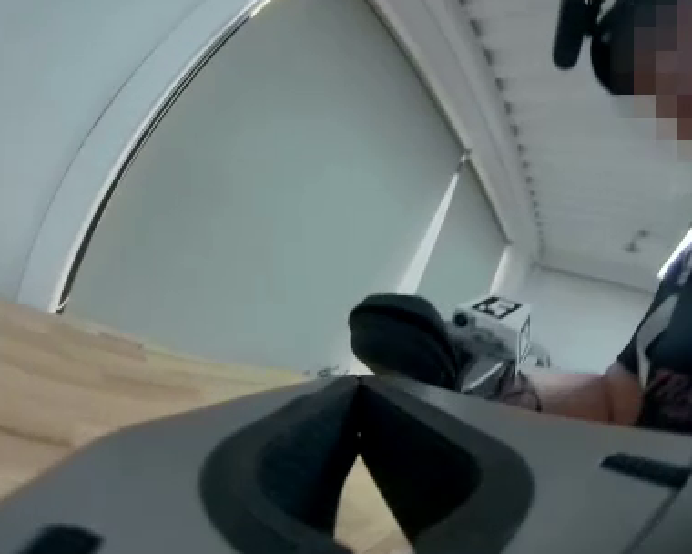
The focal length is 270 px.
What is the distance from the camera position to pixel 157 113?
682 mm

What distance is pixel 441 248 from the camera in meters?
2.040

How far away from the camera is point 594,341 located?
2659mm

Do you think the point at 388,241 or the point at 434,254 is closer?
the point at 388,241

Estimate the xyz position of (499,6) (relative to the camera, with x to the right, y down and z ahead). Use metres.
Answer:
(0.846, -1.450, 0.943)

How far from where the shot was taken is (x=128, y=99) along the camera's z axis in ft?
1.599

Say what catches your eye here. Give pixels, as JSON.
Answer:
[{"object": "case", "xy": [403, 332]}]

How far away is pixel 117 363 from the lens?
487 mm

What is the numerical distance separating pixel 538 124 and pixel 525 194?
0.875m

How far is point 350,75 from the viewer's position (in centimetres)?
109.1

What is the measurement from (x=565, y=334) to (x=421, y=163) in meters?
3.044

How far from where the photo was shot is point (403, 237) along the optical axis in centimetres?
167.4

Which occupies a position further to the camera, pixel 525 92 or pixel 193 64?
pixel 525 92

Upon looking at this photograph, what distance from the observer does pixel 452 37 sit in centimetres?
111.1

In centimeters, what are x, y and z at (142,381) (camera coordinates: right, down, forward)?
(-41.8, 22.7, 48.9)

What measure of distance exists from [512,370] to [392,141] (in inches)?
55.71

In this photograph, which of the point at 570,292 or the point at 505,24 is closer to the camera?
the point at 505,24

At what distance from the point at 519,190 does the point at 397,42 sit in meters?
1.783
